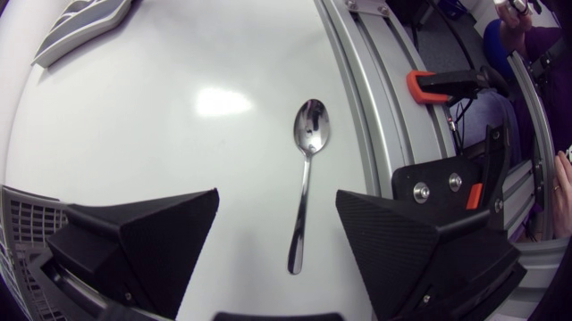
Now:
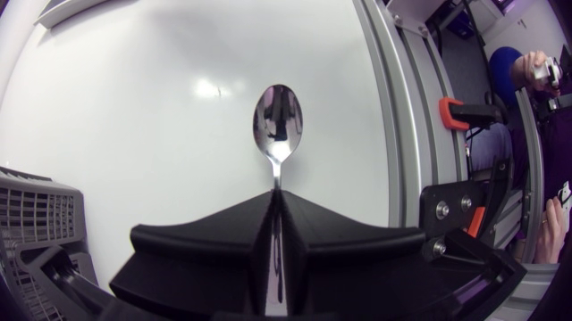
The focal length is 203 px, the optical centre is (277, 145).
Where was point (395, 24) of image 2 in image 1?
[349, 9]
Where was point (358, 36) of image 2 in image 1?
[318, 28]
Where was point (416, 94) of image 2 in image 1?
[375, 72]
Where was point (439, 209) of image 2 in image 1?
[417, 191]
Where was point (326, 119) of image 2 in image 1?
[285, 113]
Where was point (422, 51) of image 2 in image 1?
[383, 30]
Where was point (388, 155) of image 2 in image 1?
[357, 141]
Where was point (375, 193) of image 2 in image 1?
[347, 182]
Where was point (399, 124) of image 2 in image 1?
[362, 107]
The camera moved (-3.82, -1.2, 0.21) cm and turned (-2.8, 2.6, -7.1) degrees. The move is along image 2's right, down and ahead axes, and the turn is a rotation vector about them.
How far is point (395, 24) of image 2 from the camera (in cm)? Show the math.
In image 1: (349, 9)
Lens distortion: too large to triangulate
Depth by eye ≈ 15.4 cm
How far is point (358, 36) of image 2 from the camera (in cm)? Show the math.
In image 1: (318, 28)
Lens distortion: too large to triangulate
Depth by eye ≈ 19.1 cm
